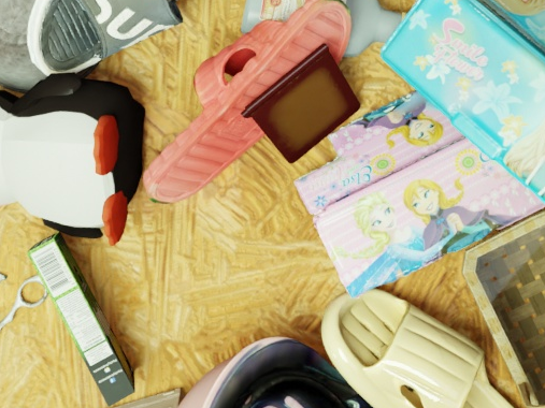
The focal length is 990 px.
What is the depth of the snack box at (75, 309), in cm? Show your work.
Endpoints: (42, 240), (125, 397)
Actual size ~ 15.6 cm
Apparent size = sqrt((125 - 42)**2 + (397 - 240)**2) = 178 px
Distance = focal length * actual size / apparent size = 990 * 15.6 / 178 = 86.8 cm
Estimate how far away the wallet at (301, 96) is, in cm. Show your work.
Endpoints: (244, 117), (329, 48)
Actual size ~ 9.7 cm
Apparent size = sqrt((329 - 244)**2 + (117 - 48)**2) = 109 px
Distance = focal length * actual size / apparent size = 990 * 9.7 / 109 = 88.1 cm
